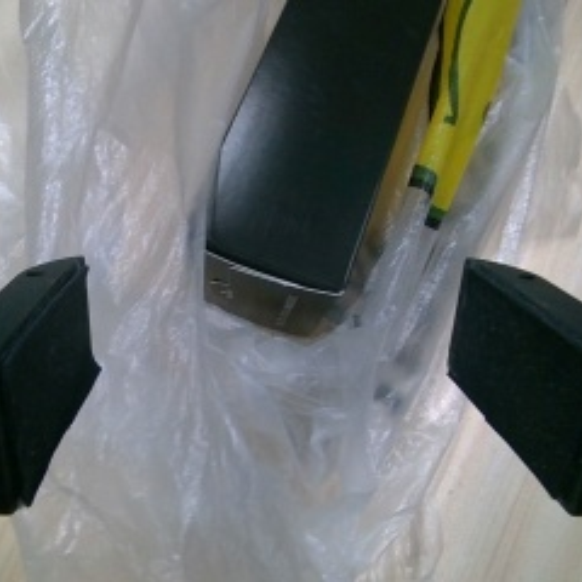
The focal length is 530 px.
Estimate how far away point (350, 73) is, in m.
0.165
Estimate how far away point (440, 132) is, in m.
0.149
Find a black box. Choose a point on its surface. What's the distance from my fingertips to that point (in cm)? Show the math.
Where the fingertips would meet: at (282, 300), depth ≈ 11.2 cm
Black box: at (311, 168), depth ≈ 15.5 cm
Forward = object depth − fingertip depth = 15.5 − 11.2 = 4.3 cm
Right of the fingertips ≈ 1.3 cm
Down from the fingertips ≈ -3.8 cm
Straight-line distance = √(forward² + right² + down²) = √(4.3² + 1.3² + (-3.8)²) = 5.9 cm
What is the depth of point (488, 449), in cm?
18.5
